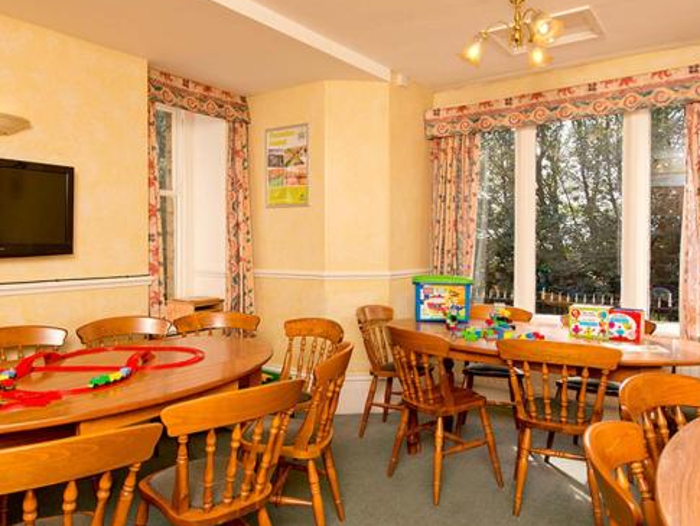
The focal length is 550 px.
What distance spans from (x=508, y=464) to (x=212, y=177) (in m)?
3.38

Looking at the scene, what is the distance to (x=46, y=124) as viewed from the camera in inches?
132

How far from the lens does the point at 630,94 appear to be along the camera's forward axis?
4040 mm

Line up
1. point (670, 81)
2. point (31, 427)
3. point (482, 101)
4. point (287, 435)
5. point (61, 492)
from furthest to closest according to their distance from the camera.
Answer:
point (482, 101), point (670, 81), point (61, 492), point (287, 435), point (31, 427)

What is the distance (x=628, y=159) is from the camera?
14.1 feet

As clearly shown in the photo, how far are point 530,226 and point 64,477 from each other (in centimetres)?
422

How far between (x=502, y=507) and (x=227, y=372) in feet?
5.10

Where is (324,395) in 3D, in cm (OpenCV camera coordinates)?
(-11, 55, 228)

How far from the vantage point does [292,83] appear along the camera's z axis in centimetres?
451

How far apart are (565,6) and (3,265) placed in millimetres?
3683

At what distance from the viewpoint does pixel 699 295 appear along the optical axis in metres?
3.88

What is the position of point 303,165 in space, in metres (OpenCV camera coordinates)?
(-0.39, -0.82, 4.57)

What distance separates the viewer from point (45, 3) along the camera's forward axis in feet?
9.84

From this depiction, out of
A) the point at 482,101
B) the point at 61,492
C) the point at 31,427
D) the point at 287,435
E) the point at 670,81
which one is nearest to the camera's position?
the point at 31,427

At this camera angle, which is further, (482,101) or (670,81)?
(482,101)

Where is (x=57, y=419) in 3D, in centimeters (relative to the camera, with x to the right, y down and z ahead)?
(-92, 49, 171)

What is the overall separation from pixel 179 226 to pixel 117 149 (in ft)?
4.17

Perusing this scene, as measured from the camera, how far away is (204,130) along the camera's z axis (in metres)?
4.97

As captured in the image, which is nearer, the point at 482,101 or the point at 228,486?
the point at 228,486

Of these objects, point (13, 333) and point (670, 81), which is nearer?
point (13, 333)

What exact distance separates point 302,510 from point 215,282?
2636 millimetres

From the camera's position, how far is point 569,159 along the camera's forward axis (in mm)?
4575

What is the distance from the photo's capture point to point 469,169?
189 inches
